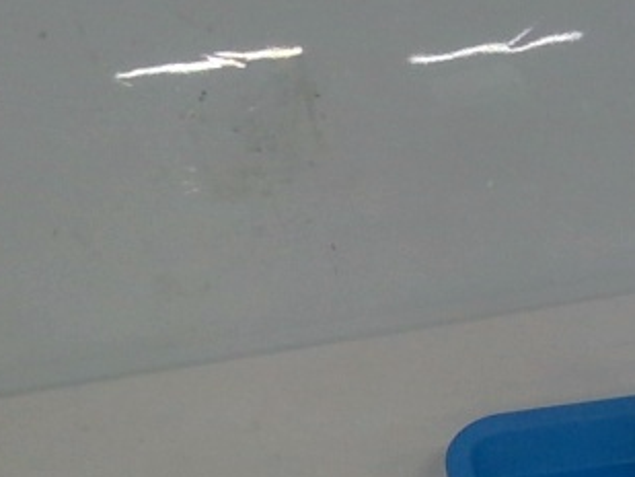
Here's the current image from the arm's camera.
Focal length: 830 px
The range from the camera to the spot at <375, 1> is 57.8 cm.
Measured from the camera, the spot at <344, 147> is 59.5 cm away.
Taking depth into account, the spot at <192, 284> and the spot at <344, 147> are 14.8 cm apart.
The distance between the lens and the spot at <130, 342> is 62.1 cm.
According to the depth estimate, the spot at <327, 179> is 59.9 cm from the camera.
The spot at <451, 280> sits 61.1 cm from the camera.
